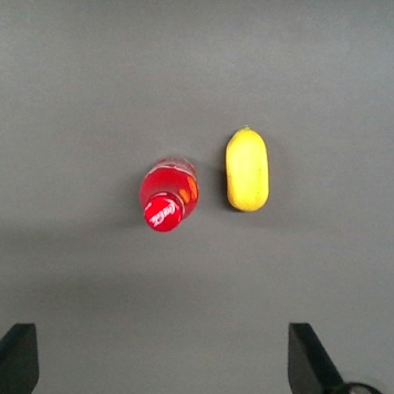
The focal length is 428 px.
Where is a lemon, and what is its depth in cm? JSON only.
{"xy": [246, 171], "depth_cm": 43.8}
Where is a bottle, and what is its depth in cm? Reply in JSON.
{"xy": [170, 194], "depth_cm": 31.7}
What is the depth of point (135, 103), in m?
0.473
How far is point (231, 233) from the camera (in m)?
0.494
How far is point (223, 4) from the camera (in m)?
0.457
